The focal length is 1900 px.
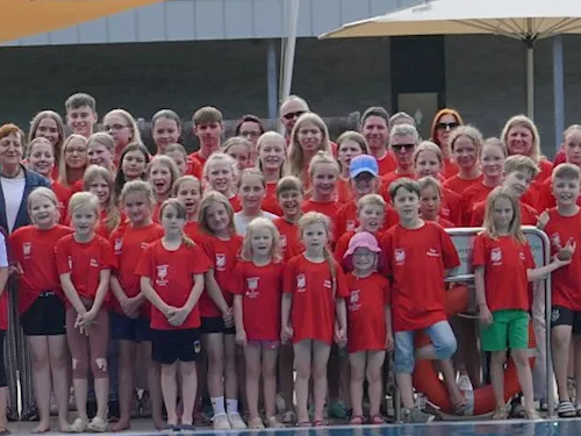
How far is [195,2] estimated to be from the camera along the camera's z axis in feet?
113

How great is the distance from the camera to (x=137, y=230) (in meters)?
11.3

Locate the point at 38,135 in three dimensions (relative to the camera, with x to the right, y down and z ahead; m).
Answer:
(-1.65, -0.54, 12.42)

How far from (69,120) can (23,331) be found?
7.41ft

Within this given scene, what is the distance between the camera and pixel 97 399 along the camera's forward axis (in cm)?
1154

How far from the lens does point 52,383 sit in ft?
38.4

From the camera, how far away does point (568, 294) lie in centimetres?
1149

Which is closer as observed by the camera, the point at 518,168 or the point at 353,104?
the point at 518,168

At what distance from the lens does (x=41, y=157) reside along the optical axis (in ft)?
39.1

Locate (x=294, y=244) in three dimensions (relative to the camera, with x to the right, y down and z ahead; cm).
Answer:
(2, 16, 1137)

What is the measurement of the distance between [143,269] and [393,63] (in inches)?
1076

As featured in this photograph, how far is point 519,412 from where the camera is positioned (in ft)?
37.9

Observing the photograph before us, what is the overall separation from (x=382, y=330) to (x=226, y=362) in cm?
101

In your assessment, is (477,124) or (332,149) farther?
(477,124)

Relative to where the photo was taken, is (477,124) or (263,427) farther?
(477,124)

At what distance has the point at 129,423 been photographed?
11.5 m

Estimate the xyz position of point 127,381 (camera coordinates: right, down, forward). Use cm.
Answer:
(-99, 99, 1143)

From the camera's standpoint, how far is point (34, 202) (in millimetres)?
11182

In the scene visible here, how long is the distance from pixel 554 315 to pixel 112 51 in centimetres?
2683

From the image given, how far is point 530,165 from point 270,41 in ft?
77.8

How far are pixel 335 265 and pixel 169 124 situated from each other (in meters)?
2.16
